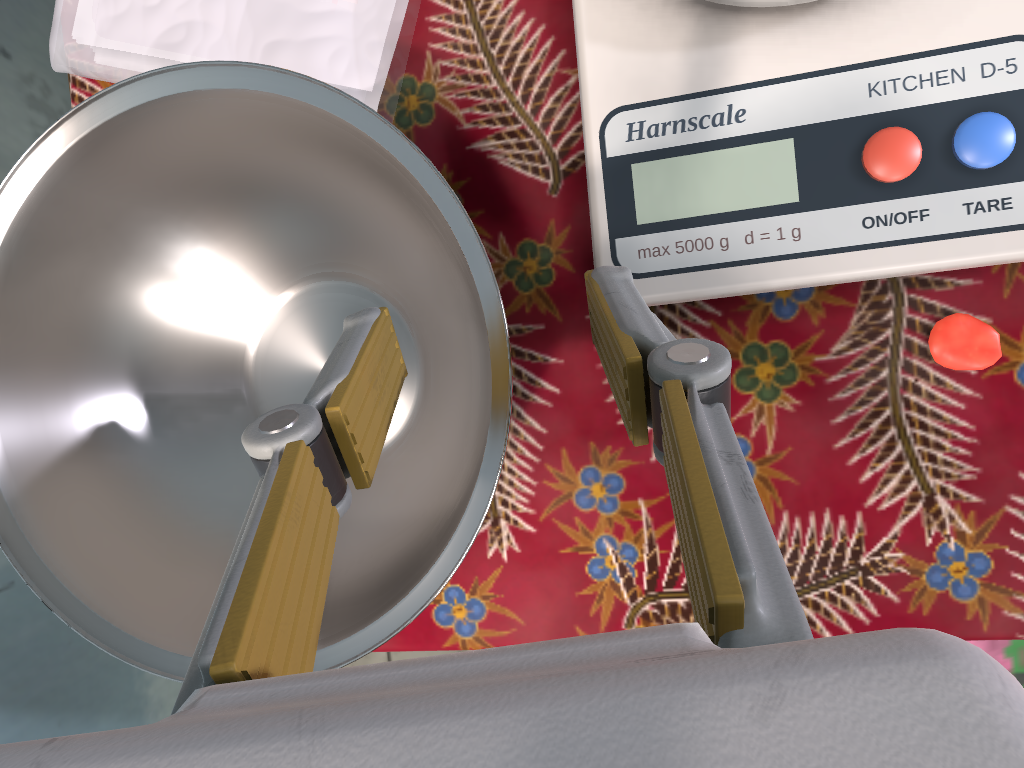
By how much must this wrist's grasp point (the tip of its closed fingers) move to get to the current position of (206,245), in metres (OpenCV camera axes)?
(-0.125, -0.050, 0.086)

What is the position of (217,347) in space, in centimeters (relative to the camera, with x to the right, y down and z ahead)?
(-13.6, -1.7, 27.7)

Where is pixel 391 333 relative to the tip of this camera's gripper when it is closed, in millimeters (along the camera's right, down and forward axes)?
(-31, -6, 12)

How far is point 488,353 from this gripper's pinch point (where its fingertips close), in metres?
0.044

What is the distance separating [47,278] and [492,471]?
187 millimetres

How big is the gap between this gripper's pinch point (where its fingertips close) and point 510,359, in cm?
0.6

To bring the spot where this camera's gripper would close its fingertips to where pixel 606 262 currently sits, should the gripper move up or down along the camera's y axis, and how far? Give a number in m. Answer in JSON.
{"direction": "up", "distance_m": 0.037}

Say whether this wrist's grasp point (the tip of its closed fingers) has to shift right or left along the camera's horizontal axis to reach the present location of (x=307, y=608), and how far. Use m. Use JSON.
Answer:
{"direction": "left", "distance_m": 0.030}

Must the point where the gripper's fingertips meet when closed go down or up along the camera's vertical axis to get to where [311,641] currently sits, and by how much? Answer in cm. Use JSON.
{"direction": "down", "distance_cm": 5.5}

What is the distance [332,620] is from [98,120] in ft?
0.607

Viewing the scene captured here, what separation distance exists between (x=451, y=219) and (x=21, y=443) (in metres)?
0.184

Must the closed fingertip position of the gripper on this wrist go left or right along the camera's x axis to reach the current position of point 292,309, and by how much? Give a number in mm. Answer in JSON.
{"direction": "left", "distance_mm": 97}

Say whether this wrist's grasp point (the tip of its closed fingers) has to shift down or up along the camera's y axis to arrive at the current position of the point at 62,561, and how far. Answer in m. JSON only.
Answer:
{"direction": "down", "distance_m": 0.073}

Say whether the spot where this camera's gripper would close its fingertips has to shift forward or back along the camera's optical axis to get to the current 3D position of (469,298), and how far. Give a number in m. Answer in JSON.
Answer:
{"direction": "forward", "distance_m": 0.053}

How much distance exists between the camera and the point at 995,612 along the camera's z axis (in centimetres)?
23.5

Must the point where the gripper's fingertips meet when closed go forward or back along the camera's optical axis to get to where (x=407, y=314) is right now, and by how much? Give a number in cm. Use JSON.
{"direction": "forward", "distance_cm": 9.5}

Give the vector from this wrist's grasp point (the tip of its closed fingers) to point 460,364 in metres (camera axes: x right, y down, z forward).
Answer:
(-0.015, 0.002, 0.073)

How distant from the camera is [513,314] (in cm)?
26.4

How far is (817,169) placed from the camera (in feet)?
0.713

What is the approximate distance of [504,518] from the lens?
0.881 feet
